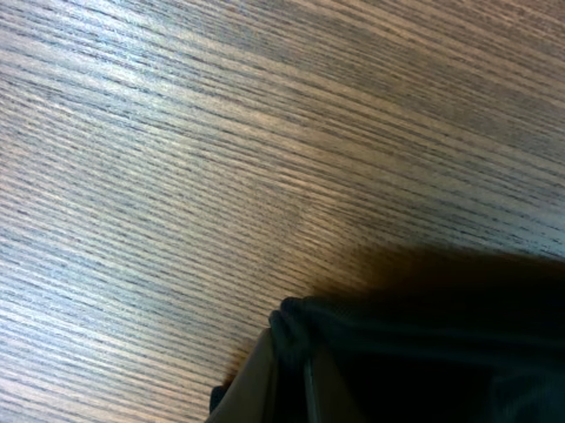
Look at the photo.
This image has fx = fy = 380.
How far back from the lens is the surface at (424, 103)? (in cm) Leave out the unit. 10.4
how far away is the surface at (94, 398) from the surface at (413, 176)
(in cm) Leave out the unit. 12.3
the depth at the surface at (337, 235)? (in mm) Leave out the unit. 113
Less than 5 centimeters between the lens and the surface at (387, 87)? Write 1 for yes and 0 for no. 0
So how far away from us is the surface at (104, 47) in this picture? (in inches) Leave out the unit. 4.0
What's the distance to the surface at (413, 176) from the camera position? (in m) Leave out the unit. 0.109
